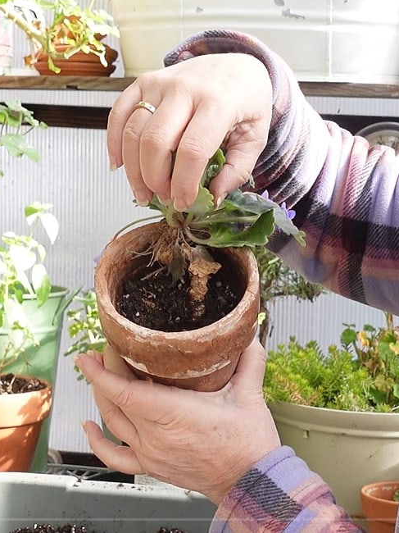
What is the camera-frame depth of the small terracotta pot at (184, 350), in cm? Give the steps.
Opposite edges: (159, 221), (160, 383)
Real size parallel to the image plane ≈ 11.3 cm
Size in the image = √((160 − 159)² + (383 − 221)²) = 162 px
Focal length ≈ 880 px
Distance from the camera = focal length × real size / size in the image = 880 × 11.3 / 162 = 61.4 cm
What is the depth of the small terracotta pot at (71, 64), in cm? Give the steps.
Opposite edges: (36, 61), (116, 61)
Real size parallel to the image plane ≈ 12.0 cm
Size in the image = 116 − 36 = 80 px
Distance from the camera = focal length × real size / size in the image = 880 × 12.0 / 80 = 132.0 cm
